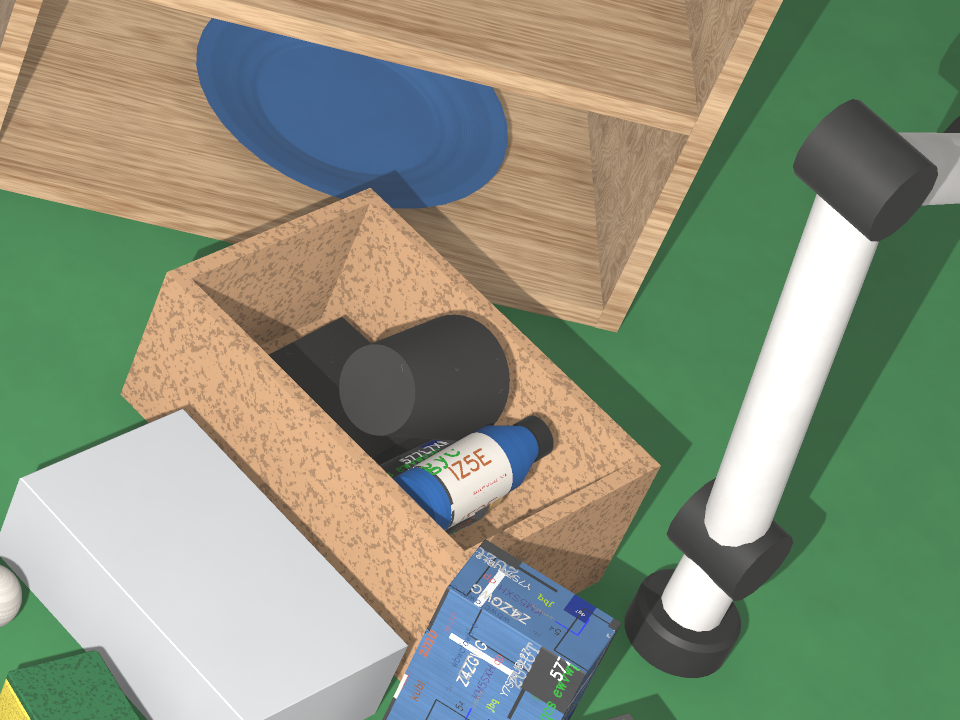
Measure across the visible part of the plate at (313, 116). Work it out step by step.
Physical span ≈ 23.8 cm
Edges: (202, 89), (501, 163)
Span in the image = √((501 - 202)² + (163 - 89)²) = 308 px
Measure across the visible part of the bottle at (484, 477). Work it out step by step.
Physical span ≈ 4.8 cm
Edges: (462, 438), (497, 499)
Span in the image = √((497 - 462)² + (499 - 438)²) = 70 px
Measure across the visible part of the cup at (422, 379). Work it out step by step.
Physical span ≈ 8.1 cm
Edges: (404, 330), (446, 439)
Span in the image = √((446 - 404)² + (439 - 330)²) = 117 px
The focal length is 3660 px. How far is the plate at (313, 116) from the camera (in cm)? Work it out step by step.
Distance = focal length × physical span / span in the image = 3660 × 23.8 / 308 = 282.8 cm
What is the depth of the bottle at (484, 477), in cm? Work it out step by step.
Distance = focal length × physical span / span in the image = 3660 × 4.8 / 70 = 251.0 cm
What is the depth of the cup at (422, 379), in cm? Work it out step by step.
Distance = focal length × physical span / span in the image = 3660 × 8.1 / 117 = 253.4 cm
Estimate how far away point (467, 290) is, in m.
2.56
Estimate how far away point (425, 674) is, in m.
2.32
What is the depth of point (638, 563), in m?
2.60
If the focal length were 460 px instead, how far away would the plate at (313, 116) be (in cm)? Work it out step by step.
Distance = focal length × physical span / span in the image = 460 × 23.8 / 308 = 35.5 cm
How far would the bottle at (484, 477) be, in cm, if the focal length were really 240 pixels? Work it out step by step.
Distance = focal length × physical span / span in the image = 240 × 4.8 / 70 = 16.5 cm
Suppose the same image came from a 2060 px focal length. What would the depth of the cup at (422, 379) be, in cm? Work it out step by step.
Distance = focal length × physical span / span in the image = 2060 × 8.1 / 117 = 142.6 cm
